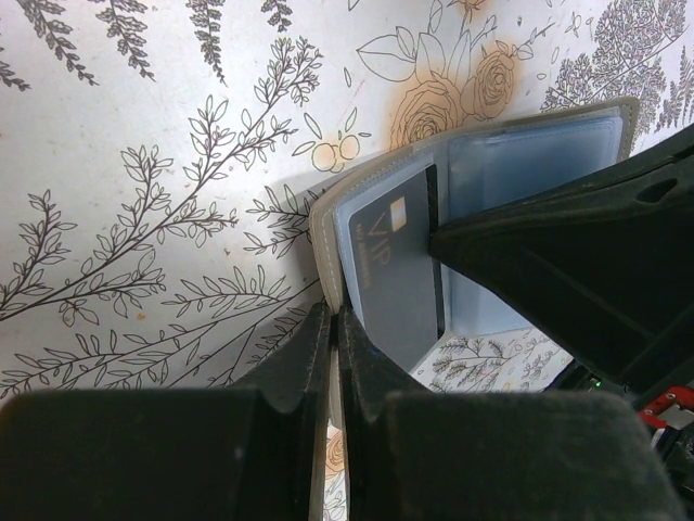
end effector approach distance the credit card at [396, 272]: 1.8 cm
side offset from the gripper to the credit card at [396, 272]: 2.3 cm right
